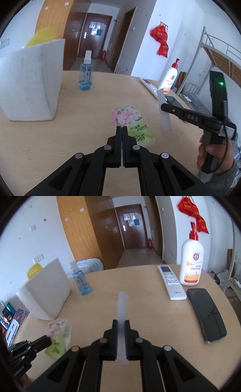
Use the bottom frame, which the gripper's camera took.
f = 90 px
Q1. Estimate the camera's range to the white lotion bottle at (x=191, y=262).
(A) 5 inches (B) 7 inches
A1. B

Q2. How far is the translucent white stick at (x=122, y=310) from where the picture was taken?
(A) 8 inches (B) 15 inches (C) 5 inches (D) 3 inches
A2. C

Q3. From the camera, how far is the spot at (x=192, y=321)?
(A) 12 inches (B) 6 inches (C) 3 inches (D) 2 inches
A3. B

